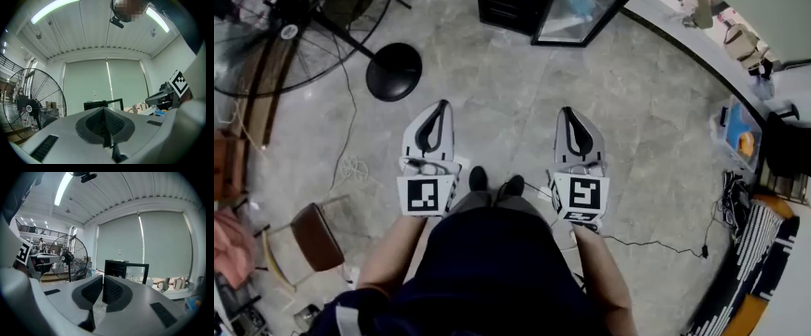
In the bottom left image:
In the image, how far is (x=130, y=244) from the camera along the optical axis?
129.8cm

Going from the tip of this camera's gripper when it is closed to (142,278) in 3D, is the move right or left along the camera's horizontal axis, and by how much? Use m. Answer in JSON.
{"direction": "right", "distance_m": 0.596}

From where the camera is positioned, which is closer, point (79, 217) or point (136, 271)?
point (136, 271)

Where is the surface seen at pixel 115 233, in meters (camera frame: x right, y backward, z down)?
(0.398, -1.655, -0.693)

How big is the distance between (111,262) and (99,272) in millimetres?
1279

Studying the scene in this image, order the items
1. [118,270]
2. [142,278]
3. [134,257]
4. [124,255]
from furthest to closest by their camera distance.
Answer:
[124,255] > [134,257] > [118,270] > [142,278]

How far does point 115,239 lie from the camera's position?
1635 mm

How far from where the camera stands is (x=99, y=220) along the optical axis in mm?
2010

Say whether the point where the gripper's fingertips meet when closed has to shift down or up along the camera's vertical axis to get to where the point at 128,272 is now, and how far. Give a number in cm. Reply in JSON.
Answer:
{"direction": "down", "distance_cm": 24.6}

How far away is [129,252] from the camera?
1.315 metres

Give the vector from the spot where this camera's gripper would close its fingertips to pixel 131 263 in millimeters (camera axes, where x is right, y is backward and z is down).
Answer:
(392, -521, 99)

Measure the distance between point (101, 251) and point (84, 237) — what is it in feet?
5.049

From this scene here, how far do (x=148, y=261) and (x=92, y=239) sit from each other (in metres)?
2.171

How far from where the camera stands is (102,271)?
6.233ft

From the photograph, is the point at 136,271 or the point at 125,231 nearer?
the point at 136,271

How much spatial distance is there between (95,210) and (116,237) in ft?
4.945

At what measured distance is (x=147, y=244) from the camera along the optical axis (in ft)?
3.283

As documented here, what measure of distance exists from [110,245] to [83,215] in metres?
2.041

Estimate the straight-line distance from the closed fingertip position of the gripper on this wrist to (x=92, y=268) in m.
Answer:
2.058

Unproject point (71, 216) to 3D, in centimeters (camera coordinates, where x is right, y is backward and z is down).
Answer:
(-171.4, -186.4, -192.0)

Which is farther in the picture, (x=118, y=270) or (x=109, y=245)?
(x=109, y=245)

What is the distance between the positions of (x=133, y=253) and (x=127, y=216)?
130.4cm

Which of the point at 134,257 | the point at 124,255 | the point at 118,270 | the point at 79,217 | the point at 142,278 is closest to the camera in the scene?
the point at 142,278

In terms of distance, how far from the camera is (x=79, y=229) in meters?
3.357

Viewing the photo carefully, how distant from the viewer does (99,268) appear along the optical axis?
203.1 centimetres

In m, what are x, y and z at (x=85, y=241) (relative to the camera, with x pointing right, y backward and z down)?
(-0.964, -2.488, -0.638)

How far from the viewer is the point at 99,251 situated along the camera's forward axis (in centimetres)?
211.6
